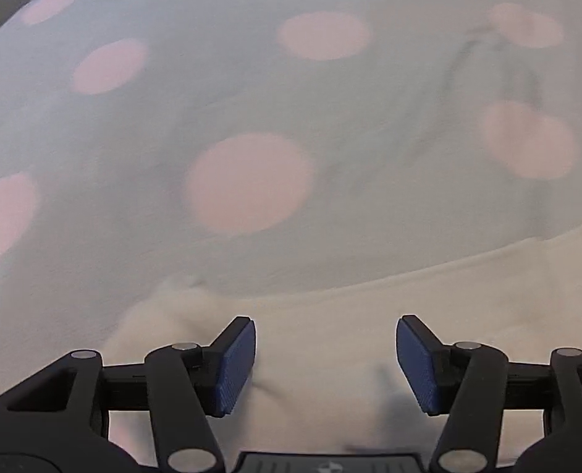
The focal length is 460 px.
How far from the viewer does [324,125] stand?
294 mm

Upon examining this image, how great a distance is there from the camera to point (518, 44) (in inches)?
13.13

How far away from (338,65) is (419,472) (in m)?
0.311

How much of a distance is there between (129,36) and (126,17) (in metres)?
0.038

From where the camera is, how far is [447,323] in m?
0.223

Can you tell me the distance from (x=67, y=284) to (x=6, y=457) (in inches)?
8.54

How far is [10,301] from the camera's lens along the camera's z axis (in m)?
0.250

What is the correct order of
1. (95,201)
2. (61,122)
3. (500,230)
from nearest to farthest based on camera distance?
(500,230) → (95,201) → (61,122)

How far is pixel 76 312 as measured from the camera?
0.244 m

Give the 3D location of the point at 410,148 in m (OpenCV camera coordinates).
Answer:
(0.075, -0.056, 0.281)

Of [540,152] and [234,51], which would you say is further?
[234,51]

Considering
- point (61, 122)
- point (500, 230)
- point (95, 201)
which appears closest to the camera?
point (500, 230)

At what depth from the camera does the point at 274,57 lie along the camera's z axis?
0.334 metres

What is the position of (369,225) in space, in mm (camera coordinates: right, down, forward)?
(44, -6, 255)

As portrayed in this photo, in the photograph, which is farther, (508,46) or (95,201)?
(508,46)

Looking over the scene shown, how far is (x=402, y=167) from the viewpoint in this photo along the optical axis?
0.895 ft

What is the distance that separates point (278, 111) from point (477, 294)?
17.4 cm

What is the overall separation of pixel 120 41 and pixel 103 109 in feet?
0.292

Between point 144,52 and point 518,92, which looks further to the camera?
point 144,52

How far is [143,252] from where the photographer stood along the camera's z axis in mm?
259

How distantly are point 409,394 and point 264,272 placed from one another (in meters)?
0.098

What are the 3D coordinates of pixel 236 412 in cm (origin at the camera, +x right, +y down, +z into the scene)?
(-2.7, 8.5, 21.2)

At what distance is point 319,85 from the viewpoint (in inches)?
12.38
